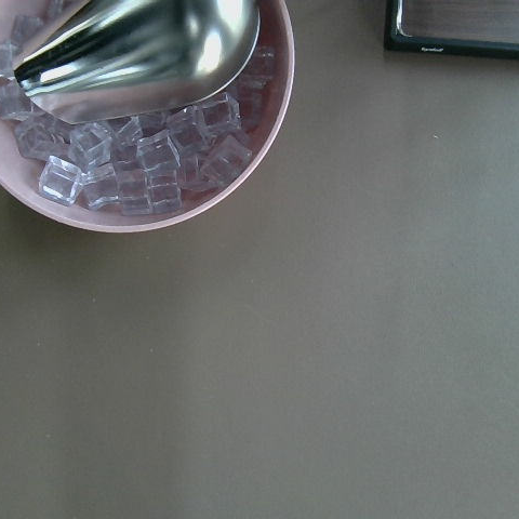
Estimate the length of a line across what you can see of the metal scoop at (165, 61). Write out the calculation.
Actual span ≈ 14.9 cm
Edge pixels: (15, 61), (247, 61)
Span in the image = 247 - 15 = 232 px
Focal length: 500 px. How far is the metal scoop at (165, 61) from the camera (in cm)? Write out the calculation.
Depth = focal length · actual span / span in the image = 500 · 14.9 / 232 = 32.1 cm
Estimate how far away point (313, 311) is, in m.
0.387
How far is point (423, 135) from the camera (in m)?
0.391
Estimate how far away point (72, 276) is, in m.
0.389
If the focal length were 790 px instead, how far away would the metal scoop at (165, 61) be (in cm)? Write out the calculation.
Depth = focal length · actual span / span in the image = 790 · 14.9 / 232 = 50.7 cm
